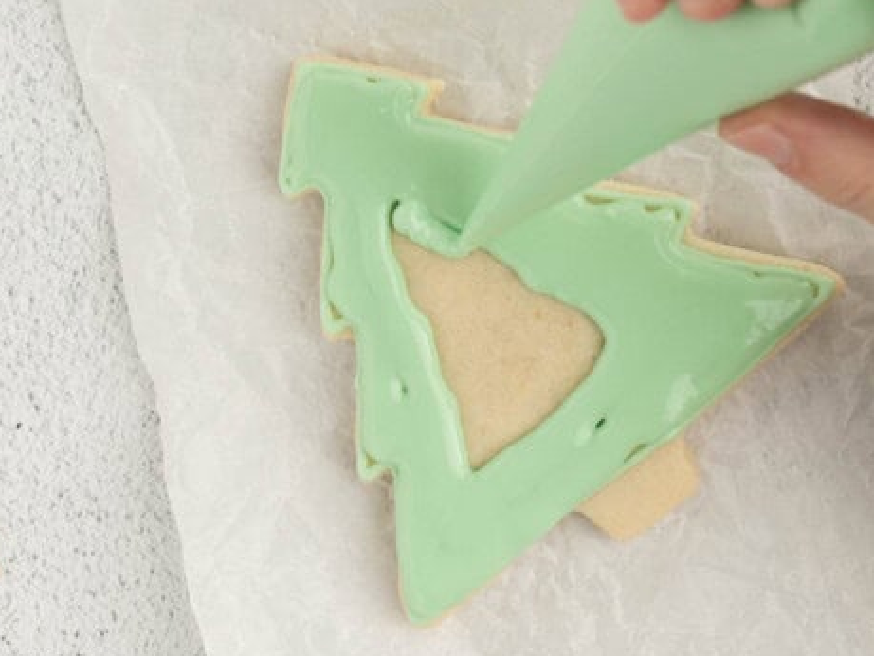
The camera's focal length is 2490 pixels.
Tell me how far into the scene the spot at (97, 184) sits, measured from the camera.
0.447 meters

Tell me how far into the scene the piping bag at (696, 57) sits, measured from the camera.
0.328 meters

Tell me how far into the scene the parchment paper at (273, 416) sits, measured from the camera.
0.444 meters

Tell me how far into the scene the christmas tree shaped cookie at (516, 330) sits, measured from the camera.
0.439 meters

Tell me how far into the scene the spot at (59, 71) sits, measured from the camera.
0.446 meters

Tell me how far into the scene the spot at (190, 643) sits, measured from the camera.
0.445 meters

